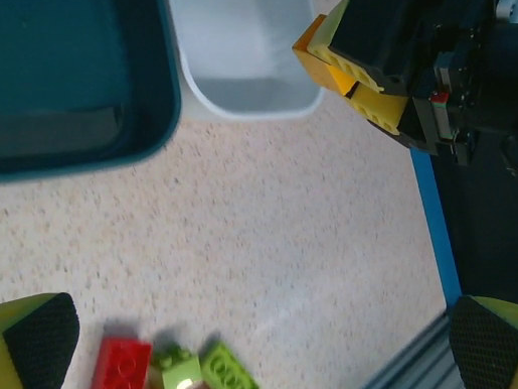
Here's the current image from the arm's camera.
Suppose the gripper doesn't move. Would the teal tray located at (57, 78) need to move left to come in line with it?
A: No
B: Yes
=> A
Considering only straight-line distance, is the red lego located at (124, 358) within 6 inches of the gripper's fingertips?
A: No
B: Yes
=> A
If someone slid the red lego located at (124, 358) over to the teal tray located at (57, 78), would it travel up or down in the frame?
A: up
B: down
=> A
